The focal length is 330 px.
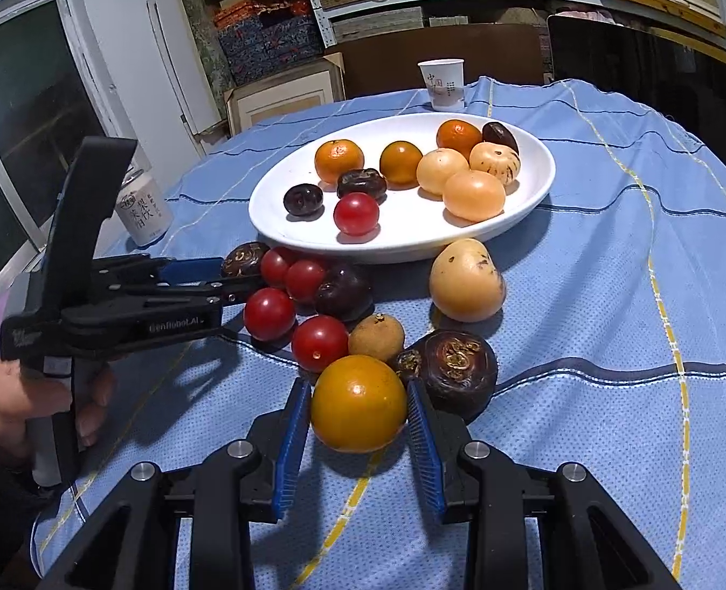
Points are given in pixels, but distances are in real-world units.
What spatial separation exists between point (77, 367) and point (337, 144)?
0.27 metres

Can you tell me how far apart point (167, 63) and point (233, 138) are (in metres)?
1.07

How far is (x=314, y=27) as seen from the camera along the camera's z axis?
1.15 meters

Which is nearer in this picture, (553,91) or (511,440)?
(511,440)

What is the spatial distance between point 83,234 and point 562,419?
22.4cm

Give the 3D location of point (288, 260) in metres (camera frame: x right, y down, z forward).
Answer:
(-0.048, -0.022, 0.211)

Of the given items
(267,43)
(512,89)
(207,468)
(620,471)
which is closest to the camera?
(207,468)

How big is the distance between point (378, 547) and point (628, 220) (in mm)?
242

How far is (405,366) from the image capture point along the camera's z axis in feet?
0.45

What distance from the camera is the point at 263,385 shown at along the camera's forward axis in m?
0.17

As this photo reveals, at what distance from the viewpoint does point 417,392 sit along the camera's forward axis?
0.11 metres

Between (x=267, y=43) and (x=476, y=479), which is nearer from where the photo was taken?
(x=476, y=479)

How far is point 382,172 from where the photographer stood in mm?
272

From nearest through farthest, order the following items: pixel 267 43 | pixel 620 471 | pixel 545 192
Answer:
pixel 620 471 → pixel 545 192 → pixel 267 43

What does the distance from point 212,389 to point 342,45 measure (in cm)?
148.0

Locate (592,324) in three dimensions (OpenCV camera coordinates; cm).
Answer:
(11.1, 1.4, 13.3)

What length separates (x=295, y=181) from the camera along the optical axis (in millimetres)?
318

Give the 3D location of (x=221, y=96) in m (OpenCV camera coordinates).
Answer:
(-0.739, -1.046, 1.404)

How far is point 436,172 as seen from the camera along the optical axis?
23.6cm

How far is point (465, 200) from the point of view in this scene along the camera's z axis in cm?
20.7

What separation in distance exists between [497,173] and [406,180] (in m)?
0.08

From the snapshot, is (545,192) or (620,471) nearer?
(620,471)

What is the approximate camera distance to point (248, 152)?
0.52 m
